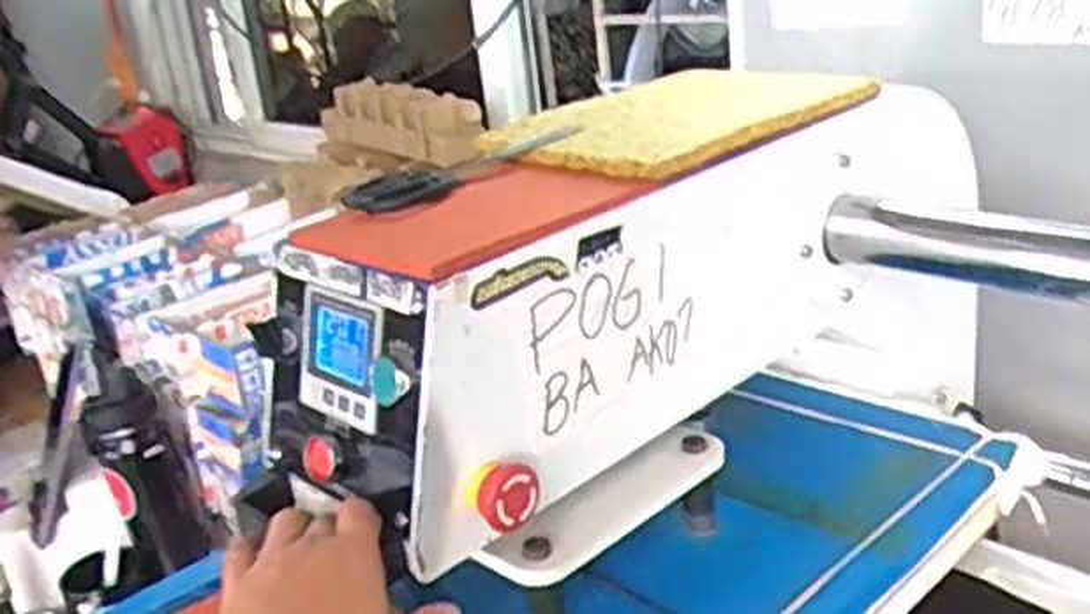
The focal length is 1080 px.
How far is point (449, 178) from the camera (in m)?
0.698
